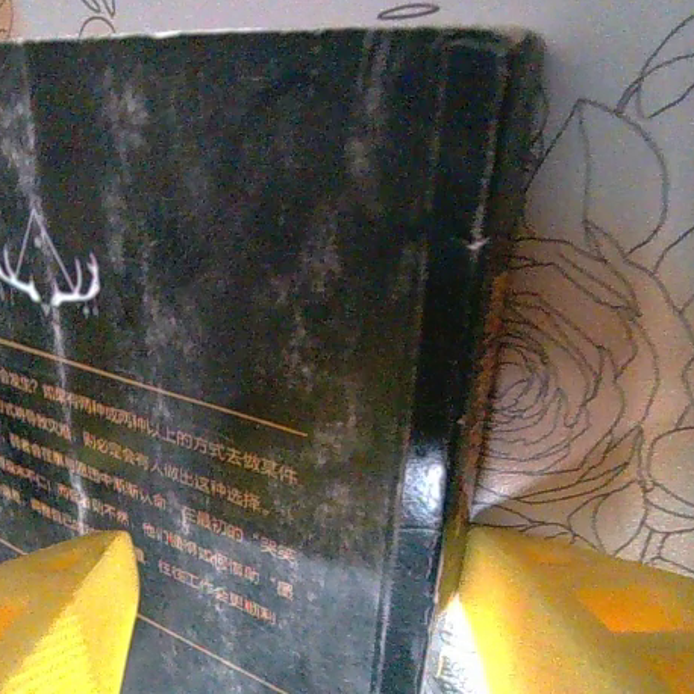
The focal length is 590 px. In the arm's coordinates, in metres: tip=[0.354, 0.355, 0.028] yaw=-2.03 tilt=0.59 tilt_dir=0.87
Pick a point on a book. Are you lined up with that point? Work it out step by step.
Book: pixel (173, 284)
Going straight down, the gripper lands at: (301, 555)
Error right in the picture ≈ -0.018 m
Error up in the picture ≈ 0.043 m
Picture right, in the arm's axes = (cos(yaw), sin(yaw)) = (cos(-2.03), sin(-2.03)) = (-0.443, -0.896)
Picture up, in the arm's axes = (-sin(yaw), cos(yaw)) = (0.896, -0.443)
Move = error right × picture right + error up × picture up = -0.018 × (-0.443, -0.896) + 0.043 × (0.896, -0.443) = (0.047, -0.003) m
New position = tip + move = (0.354, 0.355) + (0.047, -0.003) = (0.401, 0.352) m
Length of the move = √(0.047² + (-0.003)²) = 0.047 m
Lined up (within 0.02 m)? 0.047 ≥ 0.02, so no
